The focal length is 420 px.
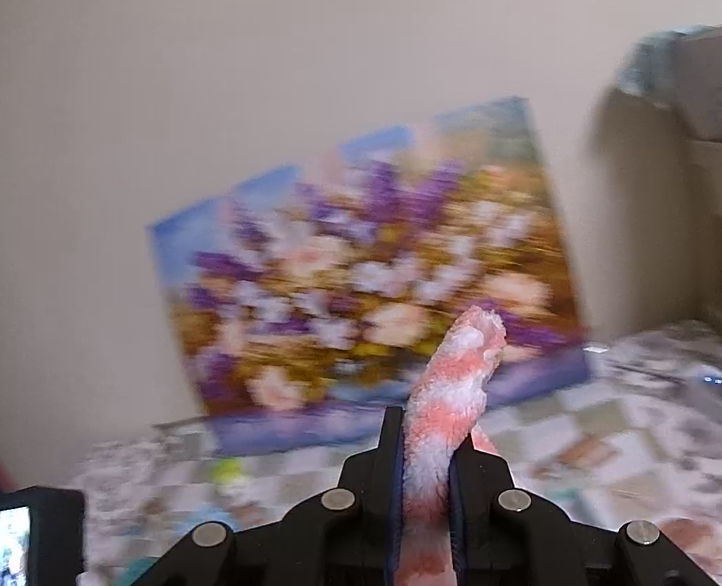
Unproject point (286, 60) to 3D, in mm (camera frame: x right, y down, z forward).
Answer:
(-117, -334, 533)

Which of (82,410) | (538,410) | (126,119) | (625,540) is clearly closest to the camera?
(625,540)

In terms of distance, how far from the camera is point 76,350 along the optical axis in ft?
2.516

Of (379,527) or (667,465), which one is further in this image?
(667,465)

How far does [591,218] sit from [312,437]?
20.34 inches

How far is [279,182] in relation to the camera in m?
0.560

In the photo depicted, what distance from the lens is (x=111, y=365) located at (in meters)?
0.758

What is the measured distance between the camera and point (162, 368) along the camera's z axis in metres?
0.733

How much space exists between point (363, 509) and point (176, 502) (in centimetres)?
63.8

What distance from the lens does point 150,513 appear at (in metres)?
0.548

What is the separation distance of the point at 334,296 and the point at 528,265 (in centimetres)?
25.7

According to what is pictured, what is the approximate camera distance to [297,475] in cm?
54.1

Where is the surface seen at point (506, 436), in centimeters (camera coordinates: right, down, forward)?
(17.3, 17.5, 46.4)

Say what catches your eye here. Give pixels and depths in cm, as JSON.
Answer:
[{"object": "red-and-white cloth", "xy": [447, 428], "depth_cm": 10.0}]

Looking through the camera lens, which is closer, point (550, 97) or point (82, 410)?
point (550, 97)

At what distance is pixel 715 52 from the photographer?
26.9 cm

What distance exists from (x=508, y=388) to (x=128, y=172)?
69.6cm

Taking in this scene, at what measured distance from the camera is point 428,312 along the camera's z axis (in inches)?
20.93
